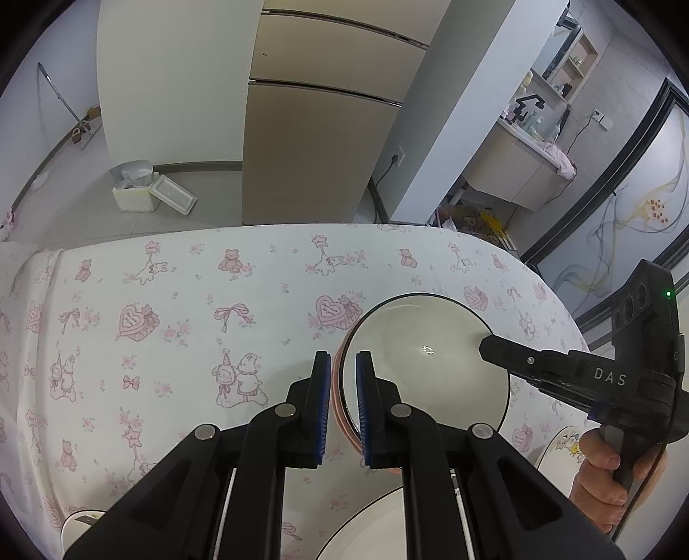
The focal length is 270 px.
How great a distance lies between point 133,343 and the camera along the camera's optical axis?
0.588 ft

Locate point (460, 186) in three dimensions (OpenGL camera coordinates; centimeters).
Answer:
(85.0, 76.2, -168.3)

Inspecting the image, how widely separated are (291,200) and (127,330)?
976 millimetres

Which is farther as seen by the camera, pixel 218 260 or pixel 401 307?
pixel 218 260

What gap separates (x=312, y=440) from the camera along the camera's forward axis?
7.1 cm

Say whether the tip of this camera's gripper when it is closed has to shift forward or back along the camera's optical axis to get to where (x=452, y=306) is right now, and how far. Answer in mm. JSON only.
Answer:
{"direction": "forward", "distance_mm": 41}

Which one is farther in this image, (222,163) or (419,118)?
(222,163)

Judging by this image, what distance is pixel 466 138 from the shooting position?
94.3cm

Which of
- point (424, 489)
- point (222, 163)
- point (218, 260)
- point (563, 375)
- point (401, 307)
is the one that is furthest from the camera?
point (222, 163)

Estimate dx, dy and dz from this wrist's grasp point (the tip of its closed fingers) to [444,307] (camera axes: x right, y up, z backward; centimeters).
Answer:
(6.9, 2.4, -4.2)

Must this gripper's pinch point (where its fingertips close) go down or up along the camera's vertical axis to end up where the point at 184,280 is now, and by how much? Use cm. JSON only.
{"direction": "up", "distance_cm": 4.5}

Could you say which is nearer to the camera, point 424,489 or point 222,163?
point 424,489

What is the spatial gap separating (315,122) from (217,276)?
76.1cm

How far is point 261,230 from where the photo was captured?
0.920ft

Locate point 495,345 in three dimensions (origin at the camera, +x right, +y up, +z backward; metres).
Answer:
(0.104, -0.037, -0.156)

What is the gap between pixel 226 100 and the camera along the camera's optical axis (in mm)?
974

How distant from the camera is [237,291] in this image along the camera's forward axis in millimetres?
237

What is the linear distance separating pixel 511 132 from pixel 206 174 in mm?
1647

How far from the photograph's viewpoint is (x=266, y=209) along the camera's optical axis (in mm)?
1081

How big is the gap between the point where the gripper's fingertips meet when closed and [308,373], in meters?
0.100

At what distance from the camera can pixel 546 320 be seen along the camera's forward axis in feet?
1.175

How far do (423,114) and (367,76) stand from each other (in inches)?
20.01

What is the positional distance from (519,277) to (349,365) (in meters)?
0.393

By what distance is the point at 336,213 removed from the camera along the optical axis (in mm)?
1182

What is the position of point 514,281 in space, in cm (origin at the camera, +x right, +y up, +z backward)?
(28.6, 1.6, -37.7)

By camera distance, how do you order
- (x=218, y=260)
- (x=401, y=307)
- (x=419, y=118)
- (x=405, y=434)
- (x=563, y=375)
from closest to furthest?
(x=405, y=434)
(x=563, y=375)
(x=401, y=307)
(x=218, y=260)
(x=419, y=118)

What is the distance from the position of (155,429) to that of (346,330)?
0.198 metres
